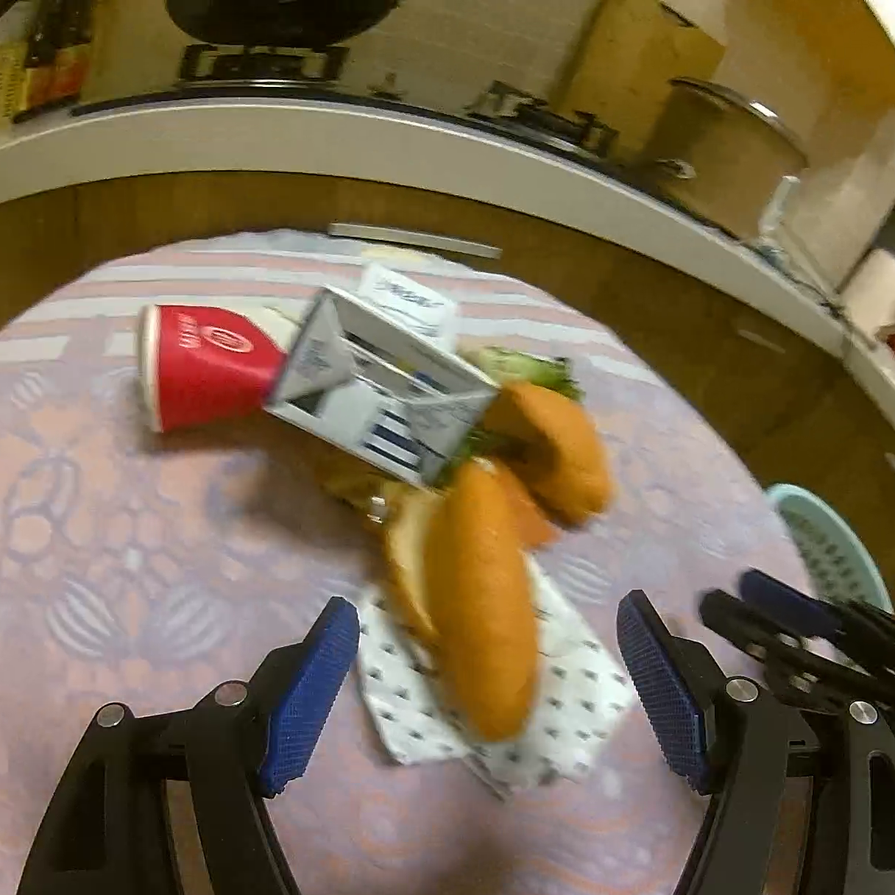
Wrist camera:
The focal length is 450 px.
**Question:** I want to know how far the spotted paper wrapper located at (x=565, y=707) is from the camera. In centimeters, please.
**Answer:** ~14.1 cm

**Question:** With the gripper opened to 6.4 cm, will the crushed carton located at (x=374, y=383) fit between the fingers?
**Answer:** Yes

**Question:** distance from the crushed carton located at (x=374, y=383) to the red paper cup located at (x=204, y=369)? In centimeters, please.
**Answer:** ~7.2 cm

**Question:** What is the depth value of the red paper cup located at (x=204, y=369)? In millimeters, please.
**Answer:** ~133 mm

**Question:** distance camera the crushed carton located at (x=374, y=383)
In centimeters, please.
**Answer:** ~11.8 cm

